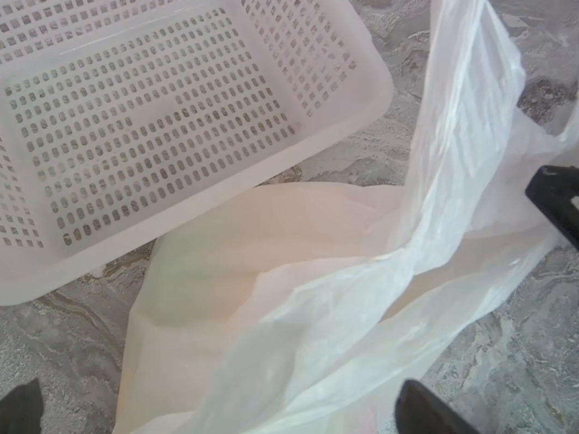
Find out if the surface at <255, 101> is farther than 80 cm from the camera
No
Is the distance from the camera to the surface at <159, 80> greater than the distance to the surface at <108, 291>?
Yes
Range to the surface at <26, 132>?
Around 32.0 cm.
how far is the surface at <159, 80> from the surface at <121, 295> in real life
Roughly 21.4 cm.
